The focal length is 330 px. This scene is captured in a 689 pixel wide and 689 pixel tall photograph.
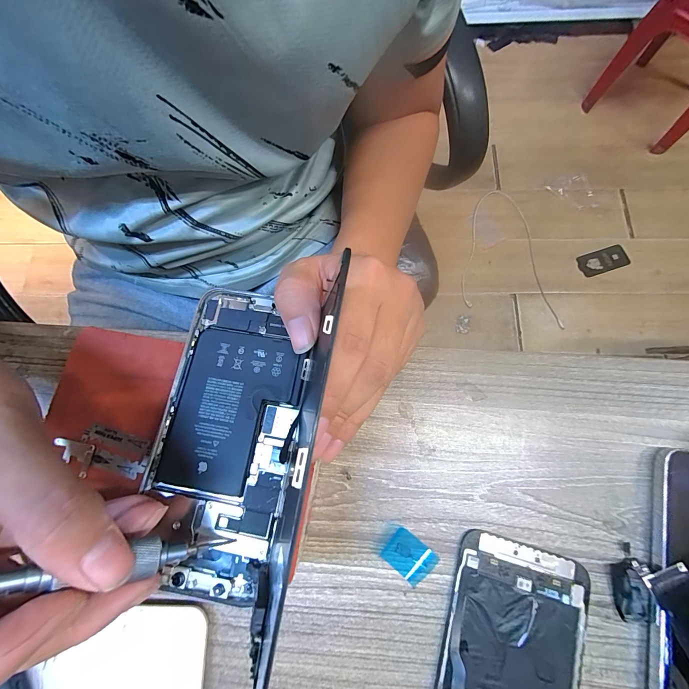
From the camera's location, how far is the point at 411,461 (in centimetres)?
21.7

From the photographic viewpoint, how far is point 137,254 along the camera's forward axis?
12.87 inches

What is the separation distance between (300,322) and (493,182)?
1205 millimetres

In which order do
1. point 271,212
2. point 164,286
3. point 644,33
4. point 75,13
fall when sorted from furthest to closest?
point 644,33 > point 164,286 > point 271,212 > point 75,13

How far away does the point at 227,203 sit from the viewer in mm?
299

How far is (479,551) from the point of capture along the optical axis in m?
0.198

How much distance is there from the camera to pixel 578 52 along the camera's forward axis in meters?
1.219

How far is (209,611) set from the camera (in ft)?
0.652

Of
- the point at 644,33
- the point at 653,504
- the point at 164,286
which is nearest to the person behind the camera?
the point at 653,504

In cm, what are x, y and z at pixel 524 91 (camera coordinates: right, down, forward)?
(67.2, -94.5, 123.2)

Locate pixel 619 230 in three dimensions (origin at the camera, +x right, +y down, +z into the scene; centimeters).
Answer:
(87.8, -36.4, 105.1)

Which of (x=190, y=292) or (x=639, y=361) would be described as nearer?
(x=639, y=361)

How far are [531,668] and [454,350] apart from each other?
18.5cm

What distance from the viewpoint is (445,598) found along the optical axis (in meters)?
0.196

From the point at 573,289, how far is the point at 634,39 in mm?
741

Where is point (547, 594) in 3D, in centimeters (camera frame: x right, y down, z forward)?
(11.8, 14.5, 19.2)

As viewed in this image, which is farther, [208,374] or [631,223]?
[631,223]

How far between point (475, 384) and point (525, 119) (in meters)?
1.415

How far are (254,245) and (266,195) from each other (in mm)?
52

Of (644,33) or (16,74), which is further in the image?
(644,33)

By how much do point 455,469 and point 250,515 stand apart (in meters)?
0.129

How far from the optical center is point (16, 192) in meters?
0.320

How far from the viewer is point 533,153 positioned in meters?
1.168
